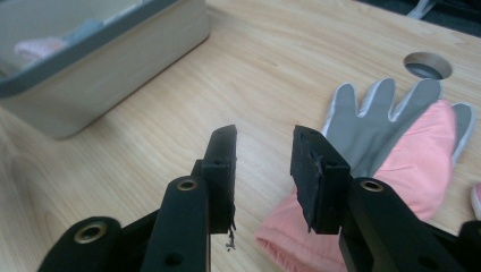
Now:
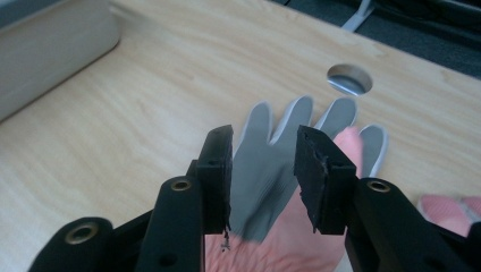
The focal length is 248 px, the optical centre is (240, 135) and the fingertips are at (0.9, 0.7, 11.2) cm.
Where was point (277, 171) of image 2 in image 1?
[370, 137]
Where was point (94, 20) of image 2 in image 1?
[197, 16]
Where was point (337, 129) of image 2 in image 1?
[423, 106]
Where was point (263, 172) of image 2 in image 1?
[358, 138]
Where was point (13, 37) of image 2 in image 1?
[146, 29]
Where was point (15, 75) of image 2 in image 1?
[141, 59]
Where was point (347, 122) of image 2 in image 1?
[433, 101]
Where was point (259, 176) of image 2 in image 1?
[355, 141]
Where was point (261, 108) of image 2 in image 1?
[346, 88]
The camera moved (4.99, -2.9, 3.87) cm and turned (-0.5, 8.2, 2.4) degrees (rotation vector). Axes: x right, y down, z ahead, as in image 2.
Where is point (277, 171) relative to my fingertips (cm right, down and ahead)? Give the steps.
Same point in image 1: (370, 137)
Lens distortion: small
Corrected for the turn = (370, 137) rotated by (0.5, -8.2, -2.4) degrees = (328, 130)
Disparity in x = 328 - 277 = 51 px
Pixels from centre = 328 - 240 = 88 px
Depth = (focal length * move right - pixels from centre * move ahead) / disparity = (248 * 4.99 - 88 * 3.87) / 51 = (1237.52 - 340.56) / 51 = 896.96 / 51 = 17.6 cm
Right of the camera = (x - centre x) * depth / focal length = (277 - 240) * 17.6 / 248 = 2.6 cm
Down from the camera = (y - centre y) * depth / focal length = (171 - 135) * 17.6 / 248 = 2.6 cm
From the fingertips = (right, down, depth) - fingertips = (2.6, 2.6, 17.6) - (0.9, 0.7, 11.2) = (1.7, 1.9, 6.4) cm
Between the fingers? no
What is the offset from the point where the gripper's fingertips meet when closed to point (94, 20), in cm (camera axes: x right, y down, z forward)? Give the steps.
Same point in image 1: (197, 16)
Lens distortion: small
Corrected for the turn = (197, 16) rotated by (0.5, -8.2, -2.4) degrees = (154, 12)
Disparity in x = 154 - 94 = 60 px
Pixels from centre = 154 - 240 = -86 px
Depth = (focal length * move right - pixels from centre * move ahead) / disparity = (248 * 4.99 - (-86) * 3.87) / 60 = (1237.52 - (-332.82)) / 60 = 1570.34 / 60 = 26.2 cm
Right of the camera ≈ -15.6 cm
Down from the camera ≈ -12.3 cm
From the fingertips = (right, down, depth) - fingertips = (-15.6, -12.3, 26.2) - (0.9, 0.7, 11.2) = (-16.5, -13.0, 15.0) cm
Between the fingers? no
